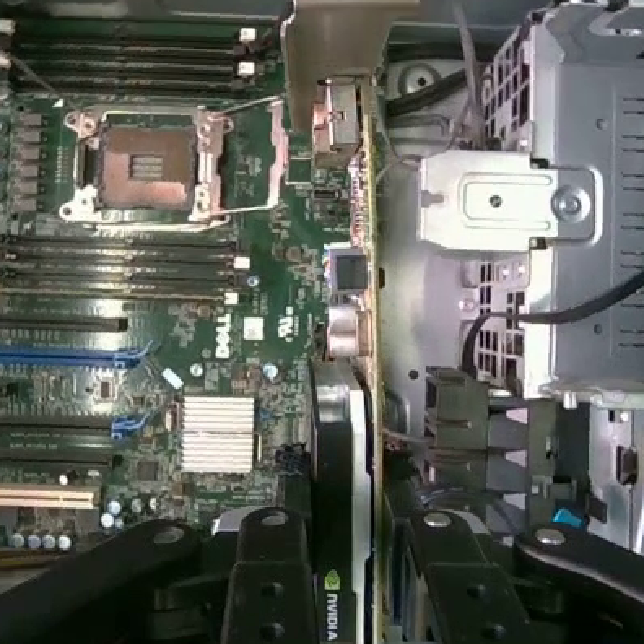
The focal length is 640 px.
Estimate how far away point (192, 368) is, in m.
0.383
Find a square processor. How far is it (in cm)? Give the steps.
Pixel: (145, 161)
Edge pixels: (101, 168), (195, 168)
Size in the image = 195 - 101 = 94 px
Real size ≈ 5.7 cm
Depth = focal length · real size / size in the image = 640 · 5.7 / 94 = 38.8 cm
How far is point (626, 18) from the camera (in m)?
0.271
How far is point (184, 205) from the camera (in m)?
0.385
